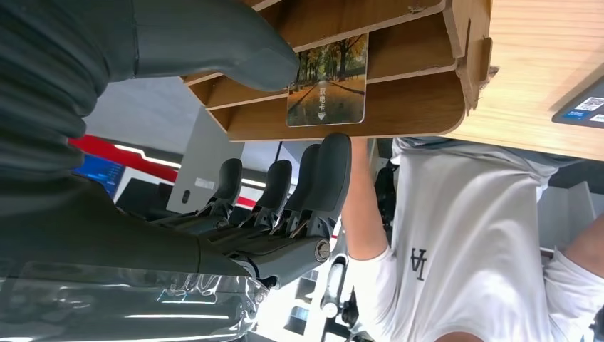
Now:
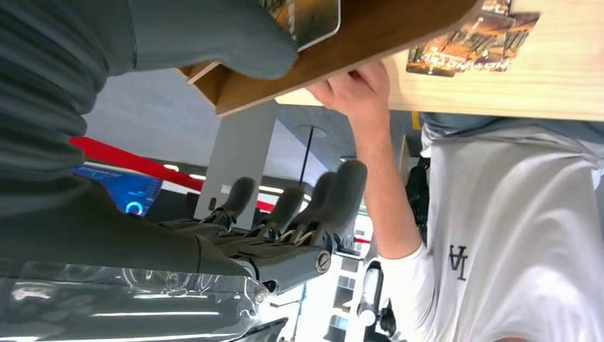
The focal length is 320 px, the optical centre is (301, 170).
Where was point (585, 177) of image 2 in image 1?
[530, 193]
